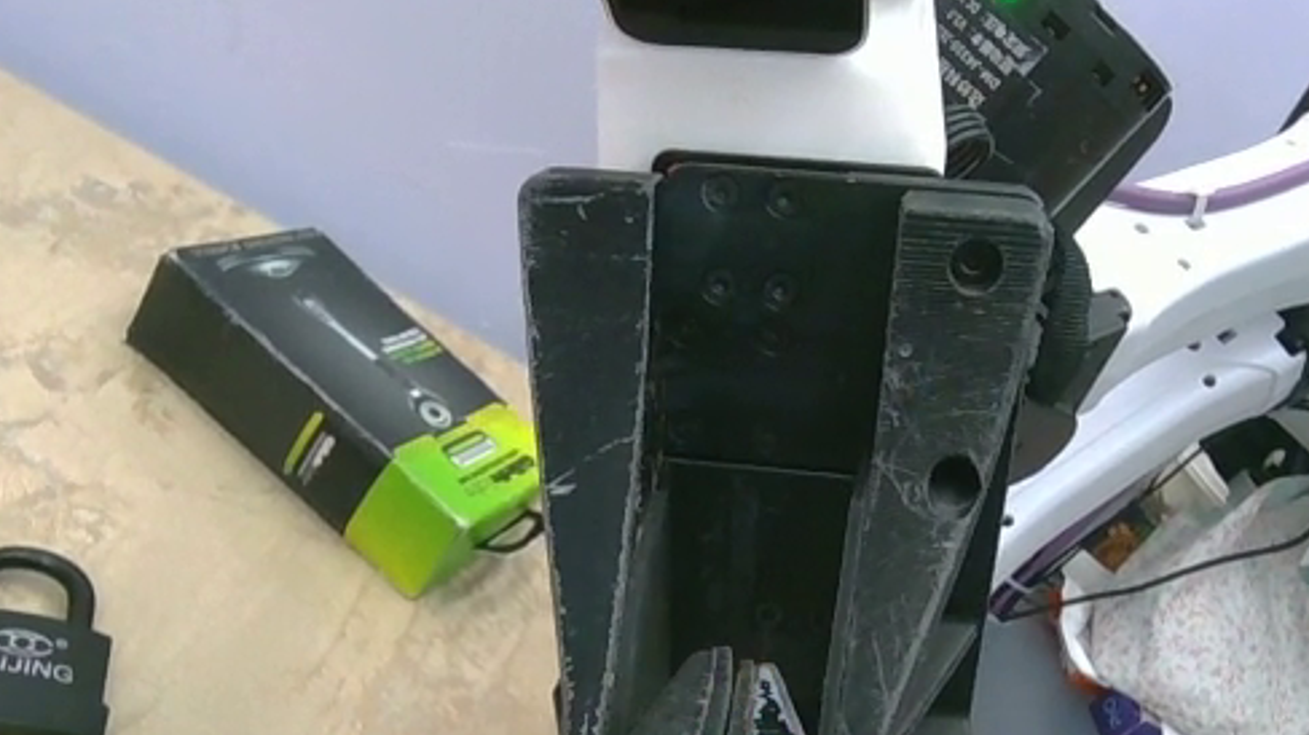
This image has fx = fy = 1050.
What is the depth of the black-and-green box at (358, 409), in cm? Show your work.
Physical span ≈ 18.8 cm
Edge pixels: (182, 248), (494, 534)
Apparent span = √((494 − 182)² + (534 − 248)²) = 423 px
Depth = focal length × physical span ÷ apparent span = 1050 × 18.8 ÷ 423 = 46.7 cm
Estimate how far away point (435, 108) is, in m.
0.64
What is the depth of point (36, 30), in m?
0.59
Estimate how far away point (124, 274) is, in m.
0.51
